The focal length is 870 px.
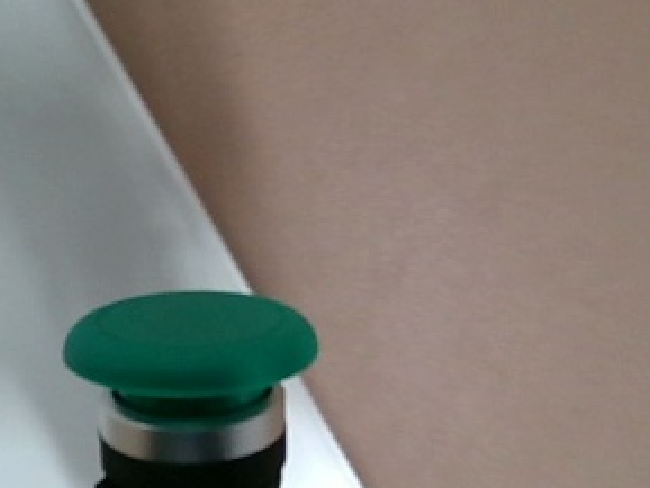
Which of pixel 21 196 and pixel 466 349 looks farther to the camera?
pixel 466 349

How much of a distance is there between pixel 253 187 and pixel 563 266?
0.102m

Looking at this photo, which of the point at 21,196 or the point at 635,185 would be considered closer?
the point at 21,196

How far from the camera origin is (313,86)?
26.8 cm

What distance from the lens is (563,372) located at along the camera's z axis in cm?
28.7

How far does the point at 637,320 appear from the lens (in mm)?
287

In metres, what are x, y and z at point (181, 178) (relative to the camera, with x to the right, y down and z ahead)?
(-0.045, -0.020, 0.268)

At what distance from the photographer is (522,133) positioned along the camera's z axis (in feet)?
0.903

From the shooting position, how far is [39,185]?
0.260m

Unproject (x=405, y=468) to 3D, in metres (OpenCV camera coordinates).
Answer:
(0.026, 0.074, 0.287)

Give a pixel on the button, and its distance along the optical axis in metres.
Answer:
(190,408), 0.129 metres

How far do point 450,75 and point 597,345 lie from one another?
0.099 m

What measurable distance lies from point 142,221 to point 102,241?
0.55 inches

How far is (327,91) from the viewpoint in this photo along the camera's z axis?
0.269 m

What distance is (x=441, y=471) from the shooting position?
0.288 metres

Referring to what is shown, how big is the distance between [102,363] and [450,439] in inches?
7.22

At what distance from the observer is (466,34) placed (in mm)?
270
